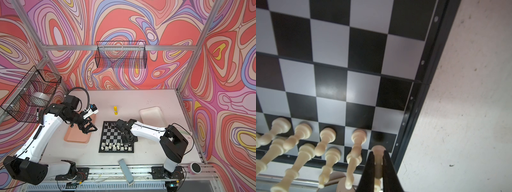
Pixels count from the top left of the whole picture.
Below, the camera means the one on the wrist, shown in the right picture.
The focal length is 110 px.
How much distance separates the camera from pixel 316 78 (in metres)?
0.088

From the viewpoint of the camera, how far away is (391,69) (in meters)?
0.088

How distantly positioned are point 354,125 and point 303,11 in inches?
3.69

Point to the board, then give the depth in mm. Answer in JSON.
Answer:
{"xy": [329, 79], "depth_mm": 89}

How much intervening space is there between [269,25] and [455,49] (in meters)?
0.151

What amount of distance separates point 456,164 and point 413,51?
0.174 metres

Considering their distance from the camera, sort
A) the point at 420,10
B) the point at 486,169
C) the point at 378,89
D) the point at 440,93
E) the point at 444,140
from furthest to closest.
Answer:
the point at 486,169 → the point at 444,140 → the point at 440,93 → the point at 378,89 → the point at 420,10

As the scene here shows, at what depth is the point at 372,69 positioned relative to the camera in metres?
0.087

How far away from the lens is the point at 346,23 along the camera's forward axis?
7.4 centimetres

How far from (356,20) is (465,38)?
9.5cm

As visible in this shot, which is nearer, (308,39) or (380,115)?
(308,39)

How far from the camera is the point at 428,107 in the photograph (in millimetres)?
126

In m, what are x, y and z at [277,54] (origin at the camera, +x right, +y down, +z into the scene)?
(-0.084, -0.031, 0.080)

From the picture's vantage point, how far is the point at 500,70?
112 mm

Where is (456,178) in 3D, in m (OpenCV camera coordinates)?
(0.115, 0.124, 0.179)

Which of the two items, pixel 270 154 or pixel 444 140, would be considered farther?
pixel 444 140

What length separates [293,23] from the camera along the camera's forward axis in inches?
2.85

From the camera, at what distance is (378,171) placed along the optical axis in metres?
0.082
